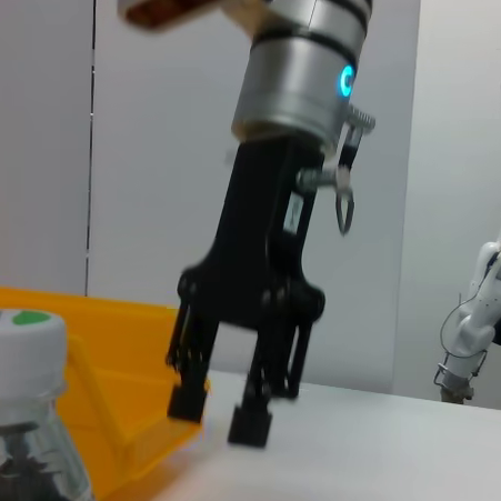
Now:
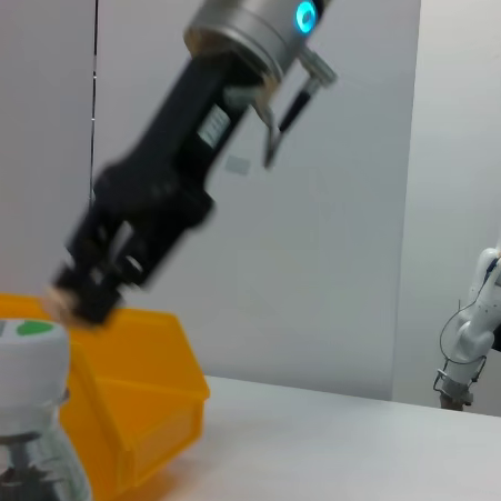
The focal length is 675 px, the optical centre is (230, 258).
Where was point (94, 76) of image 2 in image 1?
[93, 70]
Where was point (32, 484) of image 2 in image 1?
[31, 476]
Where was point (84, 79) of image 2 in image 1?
[83, 72]
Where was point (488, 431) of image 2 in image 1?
[488, 424]
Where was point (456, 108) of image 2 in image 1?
[456, 101]
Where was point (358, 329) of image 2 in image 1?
[358, 322]
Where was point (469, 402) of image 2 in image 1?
[469, 396]
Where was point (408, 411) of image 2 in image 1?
[408, 404]
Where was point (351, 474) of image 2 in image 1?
[352, 467]
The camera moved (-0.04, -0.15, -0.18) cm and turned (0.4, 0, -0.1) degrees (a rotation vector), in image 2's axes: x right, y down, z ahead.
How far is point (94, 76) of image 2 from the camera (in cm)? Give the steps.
Match in image 1: (93, 70)
Lens distortion: small
Corrected for the turn = (93, 70) rotated by (-0.4, 0, 0.1) degrees = (94, 75)
Parallax in y = 75 − 76 = -1 px, too small to triangulate
Depth by eye ≈ 84.9 cm
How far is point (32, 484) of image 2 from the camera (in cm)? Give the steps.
Match in image 1: (31, 476)
Lens distortion: small
Corrected for the turn = (31, 476) rotated by (-0.4, 0, 0.1) degrees = (30, 481)
Parallax in y = 481 − 484 = -3 px, too small to triangulate
Depth by eye ≈ 17.3 cm
